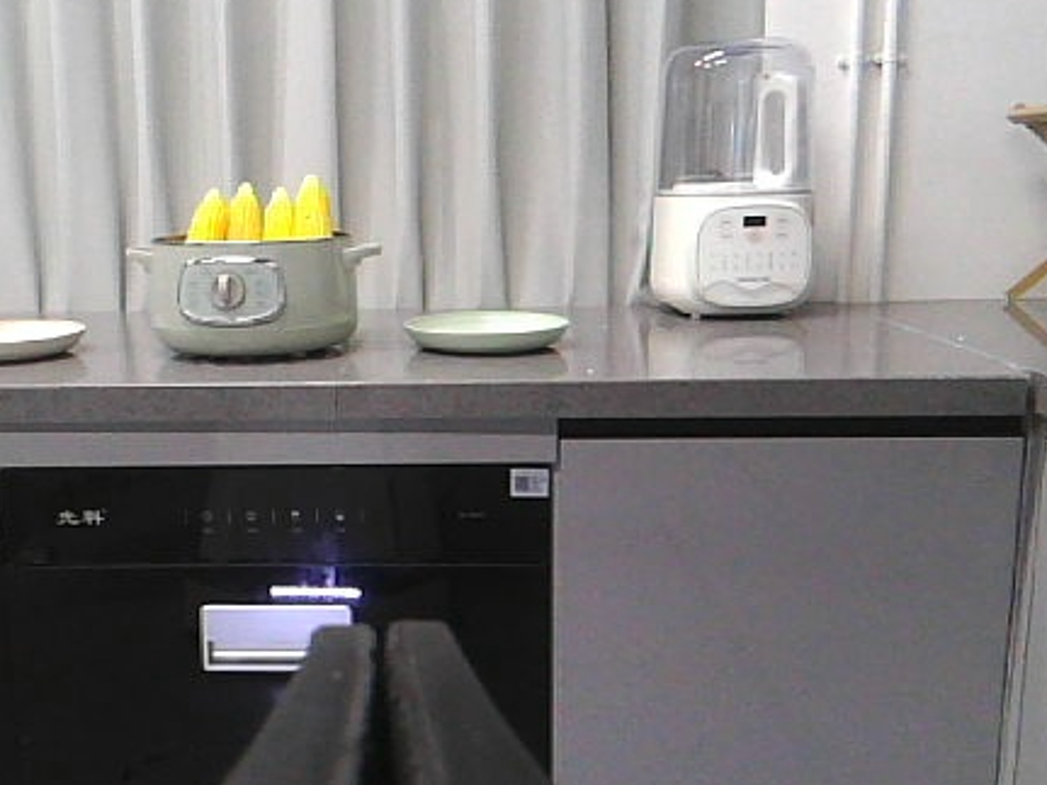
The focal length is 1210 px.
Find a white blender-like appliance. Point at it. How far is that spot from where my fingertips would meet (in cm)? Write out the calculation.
Where the fingertips would meet: pixel (384, 714), depth ≈ 12.0 cm
White blender-like appliance: pixel (732, 205), depth ≈ 156.9 cm
Ahead = object depth − fingertip depth = 156.9 − 12.0 = 144.9 cm
Right of the fingertips ≈ 44.9 cm
Down from the fingertips ≈ -29.6 cm
Total distance = √(ahead² + right² + down²) = √(144.9² + 44.9² + (-29.6)²) = 154.6 cm
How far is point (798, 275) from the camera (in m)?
1.585
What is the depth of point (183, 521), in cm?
126.6
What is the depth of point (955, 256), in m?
1.762
